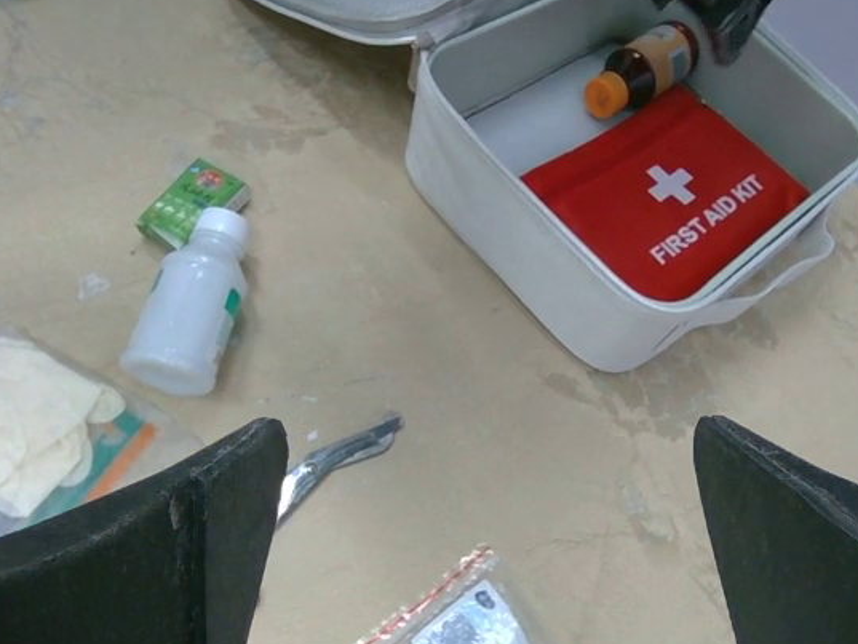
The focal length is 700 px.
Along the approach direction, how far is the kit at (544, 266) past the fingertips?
In the gripper's forward direction, the gap from the tips to the kit at (544, 266) measures 20.7 centimetres.
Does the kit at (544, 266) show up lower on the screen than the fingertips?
No.
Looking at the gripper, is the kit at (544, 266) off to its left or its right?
The lateral correction needed for the kit at (544, 266) is to the right.
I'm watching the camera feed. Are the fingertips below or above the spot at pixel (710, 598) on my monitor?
The fingertips appear above the spot at pixel (710, 598) in the photo.
